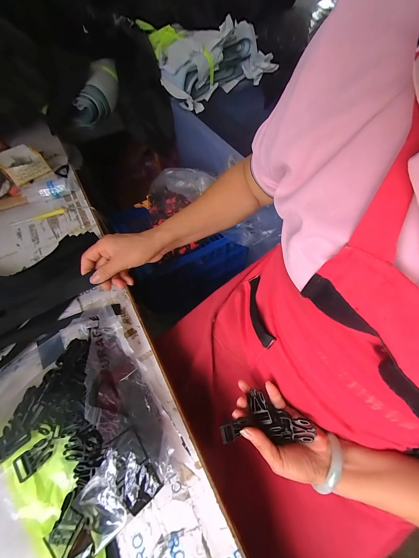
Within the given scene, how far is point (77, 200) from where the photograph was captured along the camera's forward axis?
0.563 m

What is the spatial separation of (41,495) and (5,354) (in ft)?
0.696

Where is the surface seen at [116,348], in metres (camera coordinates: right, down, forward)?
(-0.153, 0.115, 0.365)

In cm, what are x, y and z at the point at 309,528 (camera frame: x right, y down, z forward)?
(13.7, 34.2, 30.6)

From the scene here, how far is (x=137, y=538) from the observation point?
0.265 metres

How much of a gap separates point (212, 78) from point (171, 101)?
0.196 metres

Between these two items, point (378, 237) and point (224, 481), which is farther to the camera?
point (224, 481)

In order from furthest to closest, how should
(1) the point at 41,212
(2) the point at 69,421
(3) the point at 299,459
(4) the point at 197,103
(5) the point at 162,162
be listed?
(5) the point at 162,162
(4) the point at 197,103
(1) the point at 41,212
(2) the point at 69,421
(3) the point at 299,459

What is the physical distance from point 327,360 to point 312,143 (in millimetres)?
231

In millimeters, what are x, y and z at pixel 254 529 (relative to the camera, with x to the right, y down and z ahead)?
(62, 342, 303)

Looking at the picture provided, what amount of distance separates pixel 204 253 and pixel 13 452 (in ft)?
1.947

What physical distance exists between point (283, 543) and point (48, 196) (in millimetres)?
786

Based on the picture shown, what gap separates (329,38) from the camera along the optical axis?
169 millimetres

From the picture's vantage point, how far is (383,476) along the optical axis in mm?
259

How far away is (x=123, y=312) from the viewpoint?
0.410 metres

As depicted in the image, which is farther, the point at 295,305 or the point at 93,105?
the point at 93,105

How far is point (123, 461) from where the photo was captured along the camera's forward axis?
269mm

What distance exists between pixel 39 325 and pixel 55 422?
0.163 meters

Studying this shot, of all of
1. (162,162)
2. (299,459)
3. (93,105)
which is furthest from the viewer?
(162,162)

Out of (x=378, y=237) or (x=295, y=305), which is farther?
(x=295, y=305)

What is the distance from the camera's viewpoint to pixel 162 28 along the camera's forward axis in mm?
816

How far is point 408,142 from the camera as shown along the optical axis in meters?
0.138

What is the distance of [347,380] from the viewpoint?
0.253 meters
